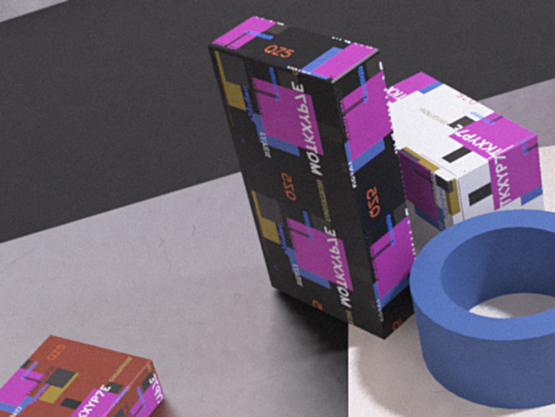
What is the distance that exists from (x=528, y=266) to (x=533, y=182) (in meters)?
0.055

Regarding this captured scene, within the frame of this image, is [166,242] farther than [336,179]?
Yes

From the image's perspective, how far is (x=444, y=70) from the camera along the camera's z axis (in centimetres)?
251.4

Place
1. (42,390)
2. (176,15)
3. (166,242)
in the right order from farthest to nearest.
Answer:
(176,15)
(166,242)
(42,390)

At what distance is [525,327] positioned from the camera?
0.602 meters

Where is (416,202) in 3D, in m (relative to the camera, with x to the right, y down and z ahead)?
(0.083, -0.003, 0.718)

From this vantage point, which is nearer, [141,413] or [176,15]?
[141,413]

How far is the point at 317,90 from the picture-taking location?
60.3 cm

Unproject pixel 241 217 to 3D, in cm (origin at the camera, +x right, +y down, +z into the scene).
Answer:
(-2.4, 0.6, 81.9)

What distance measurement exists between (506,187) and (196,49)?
2.185 metres

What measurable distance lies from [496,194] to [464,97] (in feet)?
0.248

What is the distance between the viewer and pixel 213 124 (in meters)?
2.529

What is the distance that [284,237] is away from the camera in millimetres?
704

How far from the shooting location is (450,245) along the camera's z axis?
0.667 m

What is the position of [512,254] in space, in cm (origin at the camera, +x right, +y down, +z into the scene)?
(13.2, 2.6, 68.0)

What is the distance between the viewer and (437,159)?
0.692m

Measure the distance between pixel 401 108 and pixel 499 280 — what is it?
12.7 centimetres

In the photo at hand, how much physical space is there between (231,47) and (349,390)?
0.645 ft

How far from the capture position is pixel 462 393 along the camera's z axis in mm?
635

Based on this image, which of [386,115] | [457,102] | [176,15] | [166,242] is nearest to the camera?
[386,115]

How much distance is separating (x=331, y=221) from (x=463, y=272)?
3.23 inches

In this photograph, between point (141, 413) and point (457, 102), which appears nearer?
point (141, 413)

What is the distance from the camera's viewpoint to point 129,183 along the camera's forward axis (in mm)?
2406
